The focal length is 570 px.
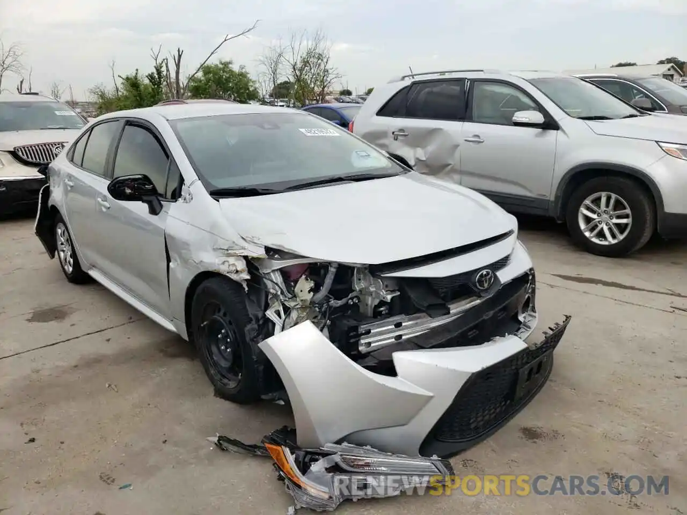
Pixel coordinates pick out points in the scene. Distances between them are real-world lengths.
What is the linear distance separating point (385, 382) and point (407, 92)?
5.45 metres

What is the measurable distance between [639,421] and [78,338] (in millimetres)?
3701

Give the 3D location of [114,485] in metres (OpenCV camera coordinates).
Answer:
(-1.04, 1.04, 2.59)

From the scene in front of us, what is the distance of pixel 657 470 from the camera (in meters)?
2.58

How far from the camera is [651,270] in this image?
5.25 m

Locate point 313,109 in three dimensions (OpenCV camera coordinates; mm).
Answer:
(-711, -3481, 13320)

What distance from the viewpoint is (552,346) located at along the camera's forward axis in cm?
286

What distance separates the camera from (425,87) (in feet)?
22.8

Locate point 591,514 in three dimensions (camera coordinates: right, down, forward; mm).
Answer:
(1016, 1051, 2324)

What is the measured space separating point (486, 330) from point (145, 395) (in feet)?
6.60

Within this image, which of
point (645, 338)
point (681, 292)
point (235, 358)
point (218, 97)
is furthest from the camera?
point (218, 97)

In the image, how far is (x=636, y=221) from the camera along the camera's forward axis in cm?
532

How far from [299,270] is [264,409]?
95cm

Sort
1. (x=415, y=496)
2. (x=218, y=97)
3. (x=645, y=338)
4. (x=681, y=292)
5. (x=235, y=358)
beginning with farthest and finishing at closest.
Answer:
(x=218, y=97) → (x=681, y=292) → (x=645, y=338) → (x=235, y=358) → (x=415, y=496)

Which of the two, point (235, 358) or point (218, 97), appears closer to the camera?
point (235, 358)

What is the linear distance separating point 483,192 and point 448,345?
162 inches

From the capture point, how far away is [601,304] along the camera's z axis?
4449mm

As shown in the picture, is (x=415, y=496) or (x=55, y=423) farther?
(x=55, y=423)

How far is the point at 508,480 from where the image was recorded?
254 centimetres

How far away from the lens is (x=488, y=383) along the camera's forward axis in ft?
8.36

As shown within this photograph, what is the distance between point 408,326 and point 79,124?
8.49 meters

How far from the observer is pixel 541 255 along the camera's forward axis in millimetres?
5793

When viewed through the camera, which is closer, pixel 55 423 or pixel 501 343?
pixel 501 343
